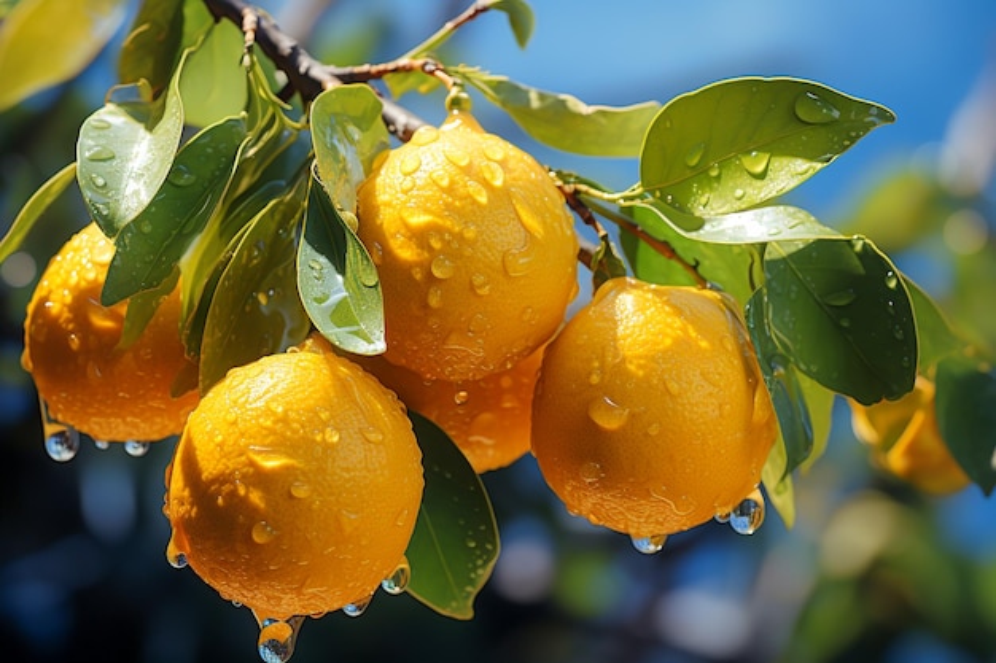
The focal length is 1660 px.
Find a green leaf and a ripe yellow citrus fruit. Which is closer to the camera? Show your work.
Green leaf: at (748, 142), depth ≈ 44.3 cm
Ripe yellow citrus fruit: at (295, 484), depth ≈ 40.2 cm
Depths: 40.2 < 44.3
Closer: ripe yellow citrus fruit
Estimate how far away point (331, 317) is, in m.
0.39
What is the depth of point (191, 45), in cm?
56.6
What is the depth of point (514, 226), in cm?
42.7
